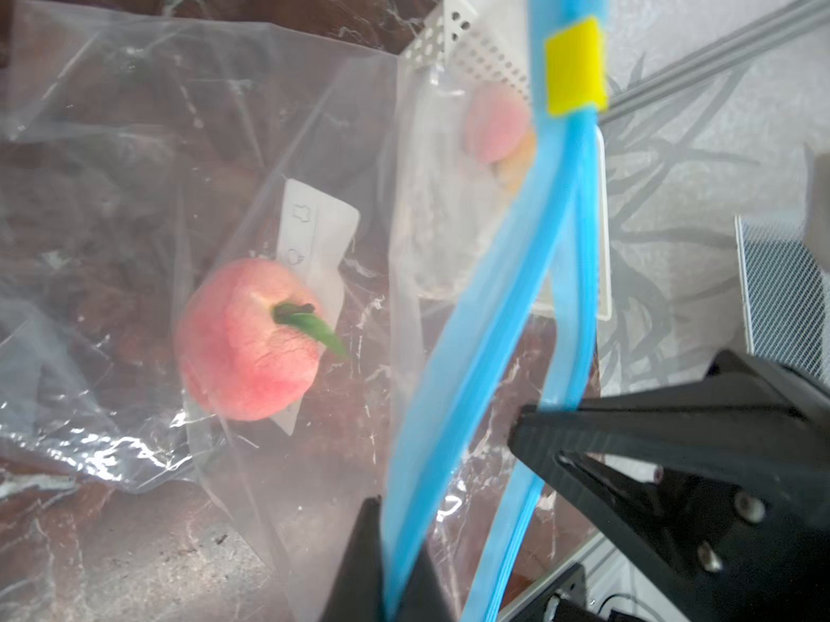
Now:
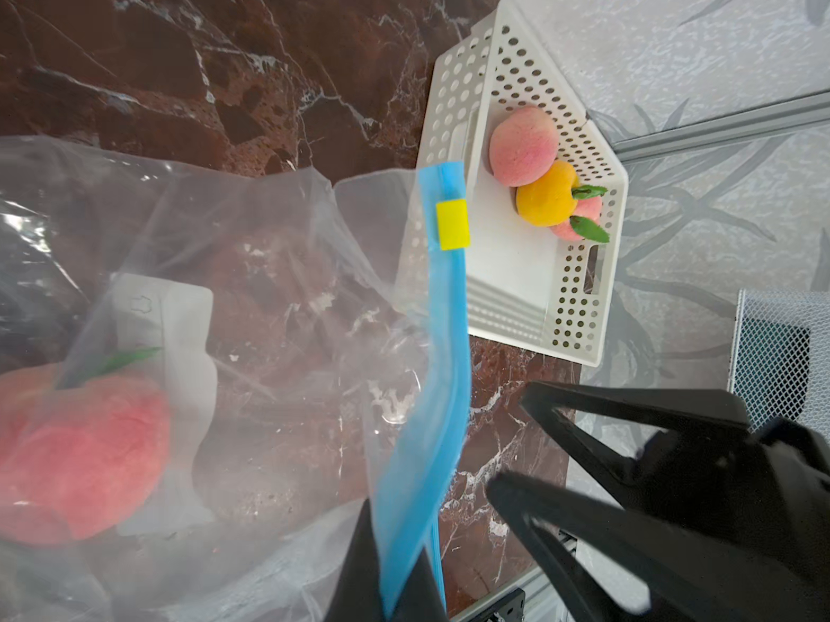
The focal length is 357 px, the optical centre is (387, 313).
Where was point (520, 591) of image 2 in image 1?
[579, 565]
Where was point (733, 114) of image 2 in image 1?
[692, 57]
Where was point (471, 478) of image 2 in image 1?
[506, 453]
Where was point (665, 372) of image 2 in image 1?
[680, 318]
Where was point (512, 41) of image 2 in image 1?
[464, 25]
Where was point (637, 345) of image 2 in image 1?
[647, 297]
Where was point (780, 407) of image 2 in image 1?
[801, 324]
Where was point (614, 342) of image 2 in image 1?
[623, 300]
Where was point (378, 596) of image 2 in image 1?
on the gripper
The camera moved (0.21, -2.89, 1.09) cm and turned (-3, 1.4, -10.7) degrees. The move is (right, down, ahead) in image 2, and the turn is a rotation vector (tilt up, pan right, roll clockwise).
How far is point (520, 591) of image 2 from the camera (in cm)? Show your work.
Same point in image 1: (579, 565)
Lens distortion: small, but non-square pixels can throw off triangulation
Depth: about 55.0 cm
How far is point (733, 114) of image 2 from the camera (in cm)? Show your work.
Same point in image 1: (692, 57)
Lens distortion: small, but non-square pixels can throw off triangulation
Depth: about 59.2 cm
